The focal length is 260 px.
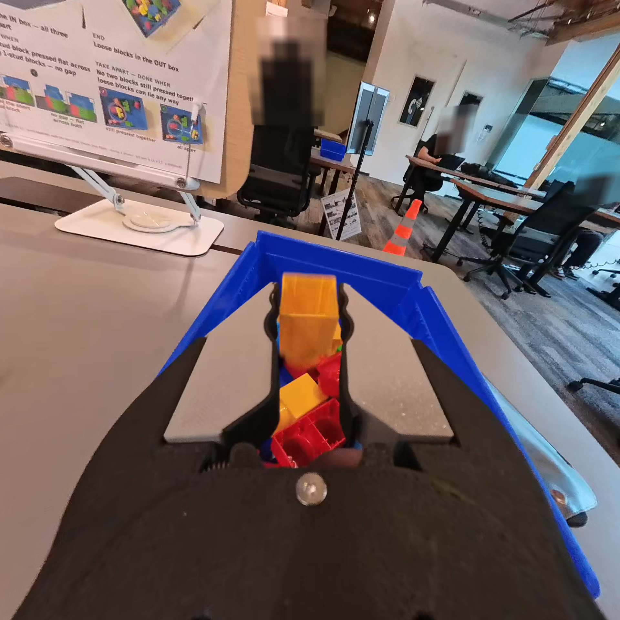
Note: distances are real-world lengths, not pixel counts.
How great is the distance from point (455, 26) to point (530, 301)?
5579mm

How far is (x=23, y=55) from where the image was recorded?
0.276 meters

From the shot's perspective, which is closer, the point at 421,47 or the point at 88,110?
the point at 88,110

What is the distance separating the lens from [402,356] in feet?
0.281

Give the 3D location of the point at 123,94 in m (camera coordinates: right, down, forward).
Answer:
(-0.213, -0.246, 0.297)

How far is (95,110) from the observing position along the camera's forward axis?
0.301 metres

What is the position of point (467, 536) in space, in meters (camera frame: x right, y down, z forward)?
(0.027, 0.038, 0.044)

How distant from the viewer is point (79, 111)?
30.1cm

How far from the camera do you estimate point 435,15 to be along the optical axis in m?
4.723

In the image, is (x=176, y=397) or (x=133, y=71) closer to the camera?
(x=176, y=397)

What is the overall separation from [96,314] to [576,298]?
4296 millimetres

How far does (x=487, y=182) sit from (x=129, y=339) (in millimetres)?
4476

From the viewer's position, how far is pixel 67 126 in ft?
1.004

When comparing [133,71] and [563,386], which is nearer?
[133,71]

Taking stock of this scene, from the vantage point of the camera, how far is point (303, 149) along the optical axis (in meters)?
1.688

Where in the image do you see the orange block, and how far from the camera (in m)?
[307, 315], 0.130 m

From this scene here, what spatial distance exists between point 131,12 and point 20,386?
37.6 centimetres

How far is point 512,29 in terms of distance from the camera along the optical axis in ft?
15.574
